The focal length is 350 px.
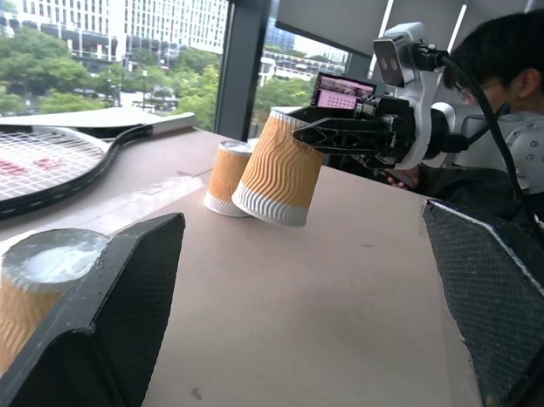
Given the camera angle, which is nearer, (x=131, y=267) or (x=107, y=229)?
(x=131, y=267)

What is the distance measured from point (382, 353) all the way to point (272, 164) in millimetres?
183

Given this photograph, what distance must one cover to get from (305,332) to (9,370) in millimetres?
250

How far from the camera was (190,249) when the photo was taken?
0.355 metres

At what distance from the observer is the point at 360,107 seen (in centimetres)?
31.3

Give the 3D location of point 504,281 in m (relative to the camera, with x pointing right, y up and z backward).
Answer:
(0.045, -0.015, -0.066)

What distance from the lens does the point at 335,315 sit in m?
0.306

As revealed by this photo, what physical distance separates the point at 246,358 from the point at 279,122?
194mm

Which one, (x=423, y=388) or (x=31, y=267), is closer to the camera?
(x=31, y=267)

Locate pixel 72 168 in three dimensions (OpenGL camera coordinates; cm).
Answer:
(-25.9, 4.5, -44.5)

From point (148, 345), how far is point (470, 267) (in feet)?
0.240

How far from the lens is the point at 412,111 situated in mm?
303

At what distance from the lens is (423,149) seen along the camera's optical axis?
0.304m

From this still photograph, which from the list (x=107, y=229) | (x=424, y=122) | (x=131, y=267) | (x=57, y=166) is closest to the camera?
(x=131, y=267)

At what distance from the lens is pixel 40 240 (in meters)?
0.189

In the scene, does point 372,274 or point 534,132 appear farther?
point 372,274

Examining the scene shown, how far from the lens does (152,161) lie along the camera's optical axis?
553 mm

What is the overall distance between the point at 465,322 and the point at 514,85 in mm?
807

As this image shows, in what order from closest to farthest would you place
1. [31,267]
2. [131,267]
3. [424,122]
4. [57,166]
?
1. [131,267]
2. [31,267]
3. [424,122]
4. [57,166]

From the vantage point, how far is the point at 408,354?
0.915 ft

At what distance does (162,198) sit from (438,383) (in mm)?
358

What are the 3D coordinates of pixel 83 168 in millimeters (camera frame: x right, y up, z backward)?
(-249, 46, -454)

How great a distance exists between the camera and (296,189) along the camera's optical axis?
1.045 feet
